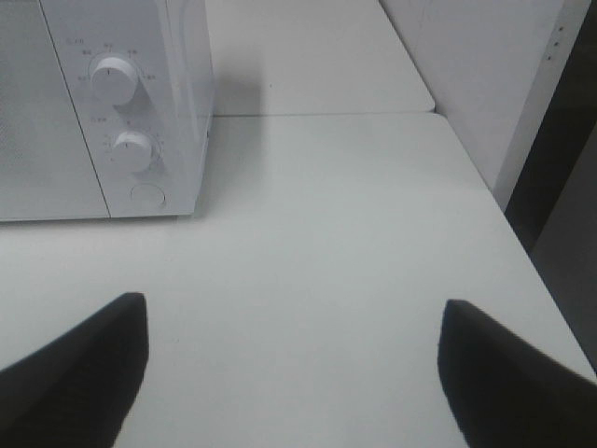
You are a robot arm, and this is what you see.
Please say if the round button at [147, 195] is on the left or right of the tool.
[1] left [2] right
[1] left
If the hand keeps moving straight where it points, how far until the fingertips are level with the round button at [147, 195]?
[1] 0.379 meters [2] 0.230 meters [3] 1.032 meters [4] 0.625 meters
[1] 0.379 meters
